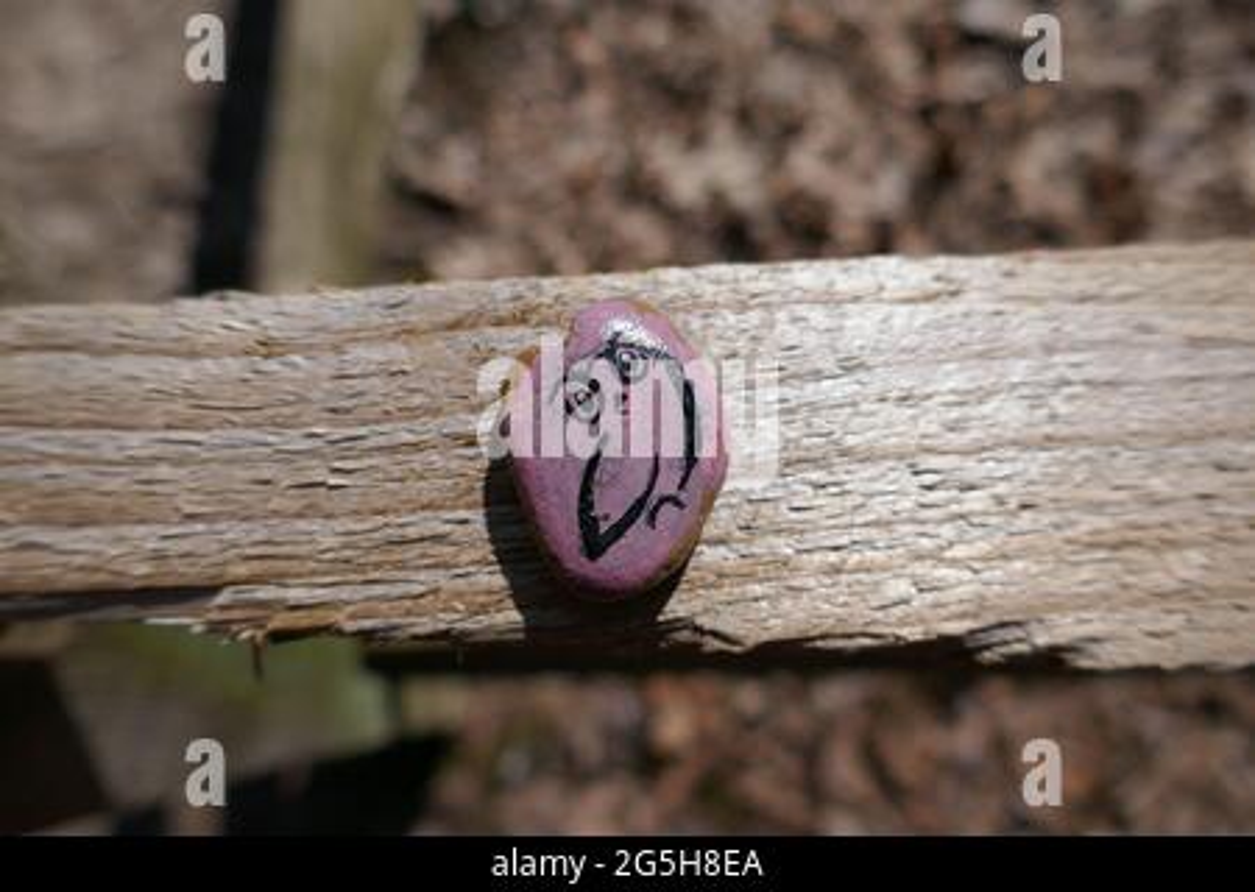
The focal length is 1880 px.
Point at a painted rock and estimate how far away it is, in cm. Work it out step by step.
Position in the image: (617, 450)
Opposite edges: (614, 597), (617, 302)
Size in pixels = √((617 − 614)² + (597 − 302)²) = 295 px
True size ≈ 4.9 cm
Depth = focal length × true size / size in pixels = 1880 × 4.9 / 295 = 31.2 cm
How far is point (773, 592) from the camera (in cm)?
31.1
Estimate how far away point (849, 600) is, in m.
0.311
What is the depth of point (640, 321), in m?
0.314
